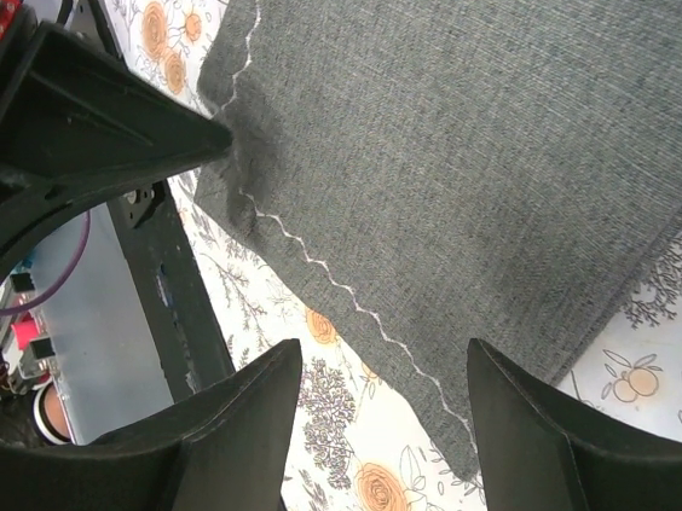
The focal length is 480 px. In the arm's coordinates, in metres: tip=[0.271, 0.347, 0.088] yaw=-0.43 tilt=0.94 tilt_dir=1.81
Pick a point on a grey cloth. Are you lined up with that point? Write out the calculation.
Grey cloth: pixel (485, 157)
Where the gripper would land, going straight down: (482, 314)
Error right in the picture ≈ -0.002 m
Error up in the picture ≈ 0.063 m
Picture right, in the arm's axes = (cos(yaw), sin(yaw)) = (cos(-0.43), sin(-0.43)) = (0.909, -0.417)
Picture up, in the arm's axes = (-sin(yaw), cos(yaw)) = (0.417, 0.909)
Move = error right · picture right + error up · picture up = -0.002 · (0.909, -0.417) + 0.063 · (0.417, 0.909) = (0.024, 0.058) m
Target = tip + move = (0.271, 0.347) + (0.024, 0.058) = (0.295, 0.405) m
Distance to move = √(0.024² + 0.058²) = 0.063 m
Lined up (within 0.02 m)? 0.063 ≥ 0.02, so no
